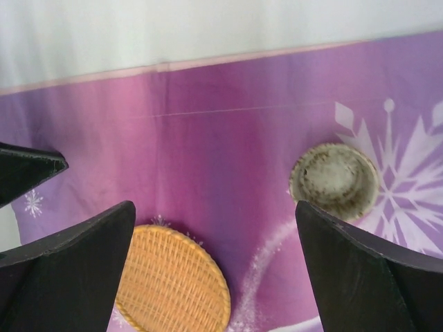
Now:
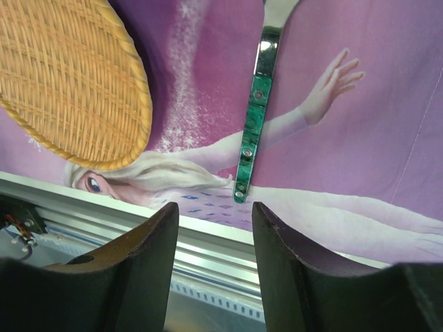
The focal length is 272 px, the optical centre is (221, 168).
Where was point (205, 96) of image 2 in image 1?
[262, 307]
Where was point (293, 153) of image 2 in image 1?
out of view
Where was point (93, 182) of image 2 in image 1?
out of view
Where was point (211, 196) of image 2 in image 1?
out of view
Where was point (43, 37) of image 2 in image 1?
[161, 265]
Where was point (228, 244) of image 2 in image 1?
out of view
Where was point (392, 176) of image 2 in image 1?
out of view
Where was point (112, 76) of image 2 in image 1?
[204, 291]
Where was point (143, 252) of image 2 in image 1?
on the gripper
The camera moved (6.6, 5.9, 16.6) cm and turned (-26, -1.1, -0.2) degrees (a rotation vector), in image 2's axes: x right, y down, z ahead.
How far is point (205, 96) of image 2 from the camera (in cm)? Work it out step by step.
In image 1: (262, 307)
Lens distortion: small
With the camera's turn undone = (262, 307) rotated by (26, 1.1, 0.2) degrees = (262, 173)
Disparity in y = 173 - 96 = 77 px
Pixels from centre = 173 - 168 = 5 px
Depth = (focal length · move down - pixels from centre · move ahead) / disparity = (272 · 5.9 - 5 · 16.6) / 77 = (1604.8 - 83) / 77 = 1521.8 / 77 = 19.8 cm
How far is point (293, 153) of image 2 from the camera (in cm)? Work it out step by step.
In image 1: out of view, so can't triangulate
Depth ≈ 19.3 cm
